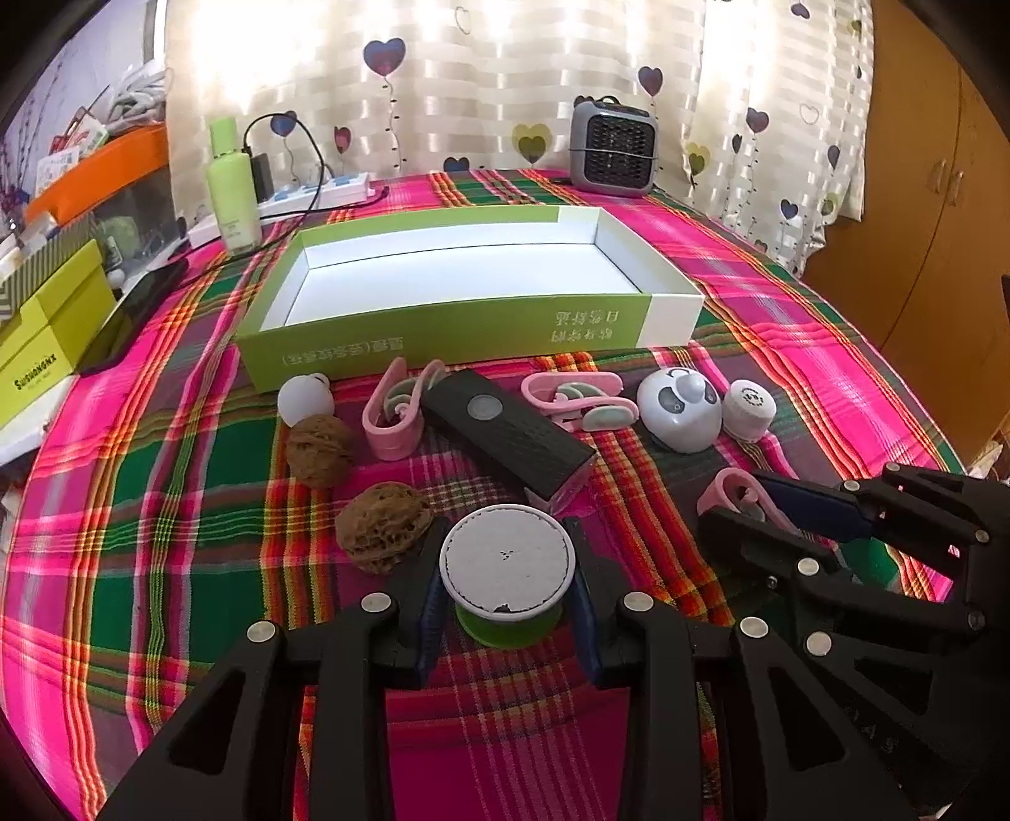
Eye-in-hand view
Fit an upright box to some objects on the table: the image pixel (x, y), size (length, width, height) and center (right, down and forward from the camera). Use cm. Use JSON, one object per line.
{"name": "brown walnut", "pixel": [319, 456], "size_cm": [2.5, 2.3, 2.1], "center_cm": [-6.9, 1.7, 13.4]}

